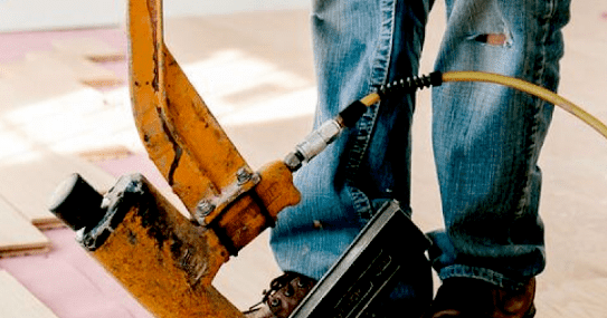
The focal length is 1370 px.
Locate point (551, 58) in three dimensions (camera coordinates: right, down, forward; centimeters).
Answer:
(27, -11, 153)

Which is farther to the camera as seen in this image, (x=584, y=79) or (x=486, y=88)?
(x=584, y=79)

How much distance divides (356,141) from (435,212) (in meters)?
0.57

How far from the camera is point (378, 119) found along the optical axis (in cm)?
156

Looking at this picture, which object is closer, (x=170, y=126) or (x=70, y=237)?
(x=170, y=126)

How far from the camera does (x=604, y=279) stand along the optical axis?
1874 mm

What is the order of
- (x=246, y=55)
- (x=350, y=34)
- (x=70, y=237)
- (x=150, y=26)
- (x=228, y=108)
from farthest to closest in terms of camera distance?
1. (x=246, y=55)
2. (x=228, y=108)
3. (x=70, y=237)
4. (x=350, y=34)
5. (x=150, y=26)

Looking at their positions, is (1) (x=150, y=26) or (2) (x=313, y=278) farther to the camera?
(2) (x=313, y=278)

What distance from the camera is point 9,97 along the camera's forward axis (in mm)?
2787

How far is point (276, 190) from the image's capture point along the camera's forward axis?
54.1 inches

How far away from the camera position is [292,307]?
161cm

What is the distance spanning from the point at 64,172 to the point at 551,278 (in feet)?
2.85

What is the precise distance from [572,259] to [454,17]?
561mm

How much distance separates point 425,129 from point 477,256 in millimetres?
989

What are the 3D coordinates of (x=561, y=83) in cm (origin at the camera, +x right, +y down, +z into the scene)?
(54, -16, 289)

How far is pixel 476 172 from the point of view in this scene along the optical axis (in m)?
1.53

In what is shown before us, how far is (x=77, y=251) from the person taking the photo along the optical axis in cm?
195

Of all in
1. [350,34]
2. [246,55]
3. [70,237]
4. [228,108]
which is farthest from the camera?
[246,55]

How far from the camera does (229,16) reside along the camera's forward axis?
3.69 metres

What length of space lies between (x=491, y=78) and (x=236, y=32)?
6.77 feet

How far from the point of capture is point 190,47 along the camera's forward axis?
3.27m

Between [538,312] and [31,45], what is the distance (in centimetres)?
189

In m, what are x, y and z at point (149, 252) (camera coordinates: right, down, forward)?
(-0.15, 0.09, 1.31)
